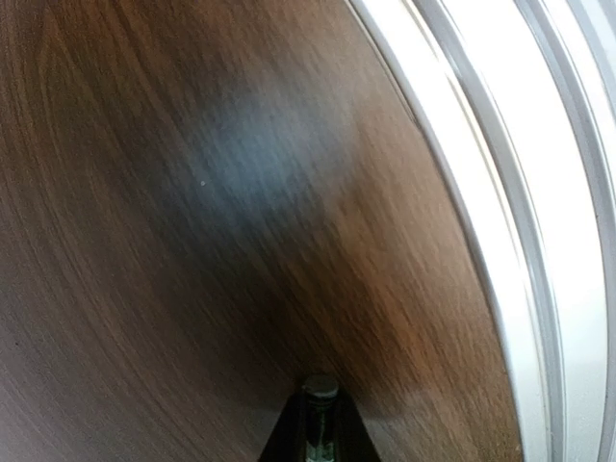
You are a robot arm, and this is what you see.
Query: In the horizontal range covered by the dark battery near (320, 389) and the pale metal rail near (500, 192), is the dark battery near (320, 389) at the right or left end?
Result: left
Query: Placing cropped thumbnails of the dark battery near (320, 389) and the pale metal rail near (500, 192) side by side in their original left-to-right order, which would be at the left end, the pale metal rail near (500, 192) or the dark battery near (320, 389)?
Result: the dark battery
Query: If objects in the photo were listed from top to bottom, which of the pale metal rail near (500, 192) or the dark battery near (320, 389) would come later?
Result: the dark battery
